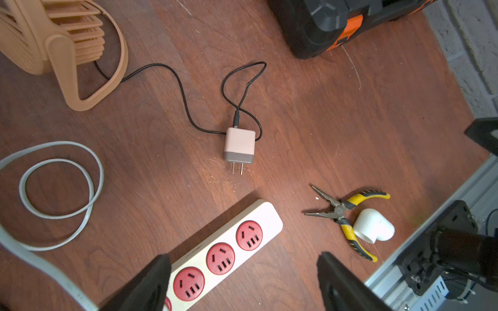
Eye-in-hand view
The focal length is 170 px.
**Left/right offset of the orange desk fan with respect to the end effector? Tell me briefly.**
From here, 16.0 cm to the left.

**For alignment with the orange desk fan, how much vertical motion in the tool frame does the gripper need? Tell me briefly.**
Move 11.2 cm up.

**In the approach direction, what's the distance between the fingertips and the orange desk fan? Tell me briefly.**
11.1 cm from the fingertips.

